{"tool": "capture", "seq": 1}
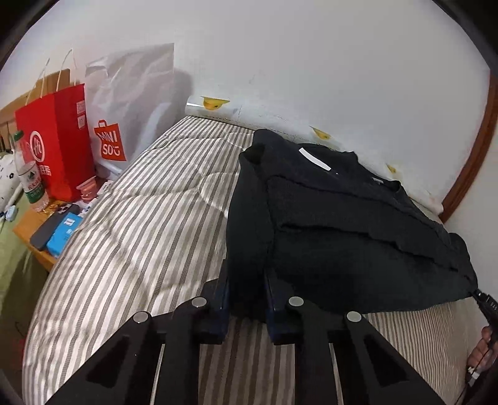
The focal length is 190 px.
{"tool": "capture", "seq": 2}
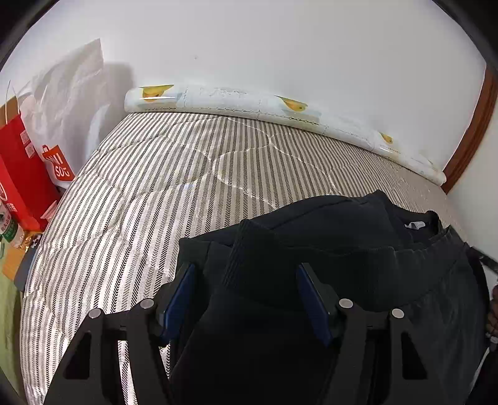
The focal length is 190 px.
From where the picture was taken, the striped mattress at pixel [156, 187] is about 7.0 inches away.
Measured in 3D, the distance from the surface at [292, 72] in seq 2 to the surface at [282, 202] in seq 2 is 10.8 inches.
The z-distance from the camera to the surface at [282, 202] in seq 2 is 7.5 inches.
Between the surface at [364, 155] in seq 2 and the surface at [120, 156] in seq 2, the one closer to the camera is the surface at [120, 156] in seq 2.
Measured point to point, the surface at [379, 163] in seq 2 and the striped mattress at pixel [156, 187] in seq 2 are 15.0 inches apart.
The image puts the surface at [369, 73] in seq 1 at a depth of 11.7 inches.
